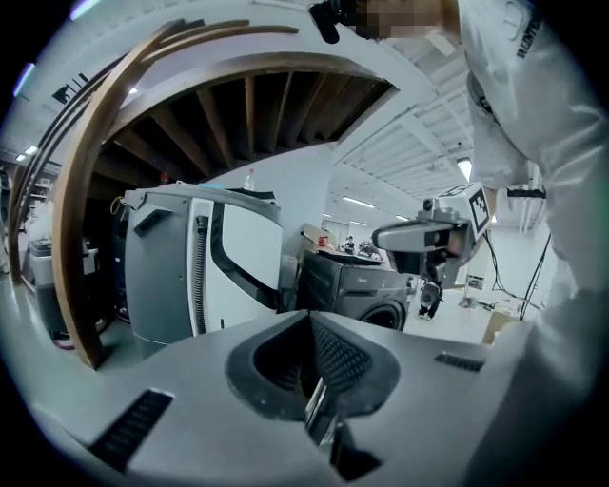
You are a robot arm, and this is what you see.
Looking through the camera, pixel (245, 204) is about 48.7 cm away.
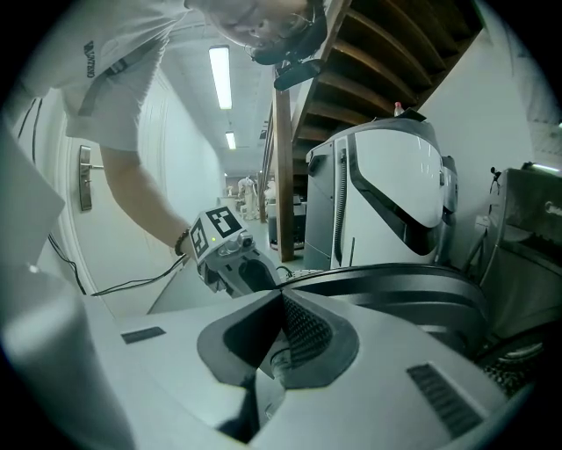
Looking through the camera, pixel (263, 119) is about 236.9 cm away.
